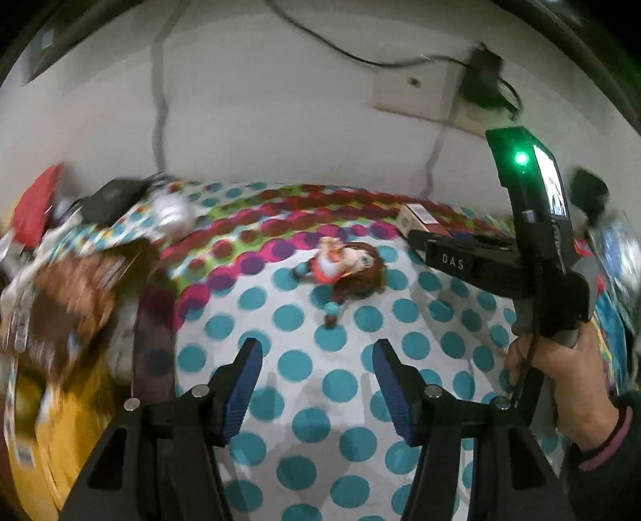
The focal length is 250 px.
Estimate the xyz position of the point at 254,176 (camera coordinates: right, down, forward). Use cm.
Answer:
(-8.6, -13.9, 31.3)

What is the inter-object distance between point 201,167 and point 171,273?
18.5 cm

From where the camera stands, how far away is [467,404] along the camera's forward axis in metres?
0.067

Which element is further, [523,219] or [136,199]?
[136,199]

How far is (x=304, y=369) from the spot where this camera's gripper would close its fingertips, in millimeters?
41

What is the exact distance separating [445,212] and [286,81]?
260mm

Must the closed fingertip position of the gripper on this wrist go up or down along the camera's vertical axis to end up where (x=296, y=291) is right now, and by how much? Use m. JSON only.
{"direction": "up", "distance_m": 0.023}

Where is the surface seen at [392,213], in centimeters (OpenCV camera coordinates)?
(9.1, -7.6, 27.9)

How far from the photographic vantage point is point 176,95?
0.216m

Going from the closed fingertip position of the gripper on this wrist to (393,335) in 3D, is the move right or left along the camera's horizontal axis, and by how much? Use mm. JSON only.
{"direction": "right", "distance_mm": 59}

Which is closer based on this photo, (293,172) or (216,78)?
(216,78)

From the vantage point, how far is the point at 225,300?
0.629ft

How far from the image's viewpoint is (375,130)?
252 mm

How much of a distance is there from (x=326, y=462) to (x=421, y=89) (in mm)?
350

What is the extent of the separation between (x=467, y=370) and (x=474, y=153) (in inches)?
10.55

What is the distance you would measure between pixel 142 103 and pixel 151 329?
1.055ft

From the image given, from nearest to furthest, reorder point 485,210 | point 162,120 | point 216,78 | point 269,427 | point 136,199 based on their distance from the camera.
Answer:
point 269,427
point 216,78
point 162,120
point 136,199
point 485,210

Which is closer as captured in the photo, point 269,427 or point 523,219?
point 523,219

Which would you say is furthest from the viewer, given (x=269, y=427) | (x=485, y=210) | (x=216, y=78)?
(x=485, y=210)

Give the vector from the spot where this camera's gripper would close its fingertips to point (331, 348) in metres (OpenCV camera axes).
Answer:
(0.011, 0.017, 0.040)

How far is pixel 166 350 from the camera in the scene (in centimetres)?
14.6

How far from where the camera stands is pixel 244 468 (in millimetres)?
112

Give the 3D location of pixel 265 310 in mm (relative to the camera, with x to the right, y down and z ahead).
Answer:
(-40, 27, 188)

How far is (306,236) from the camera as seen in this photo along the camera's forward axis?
0.801ft

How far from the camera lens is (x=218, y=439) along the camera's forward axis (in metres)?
0.061

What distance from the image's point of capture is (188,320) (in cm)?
17.8

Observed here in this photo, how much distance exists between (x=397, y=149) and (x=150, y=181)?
1.198 ft
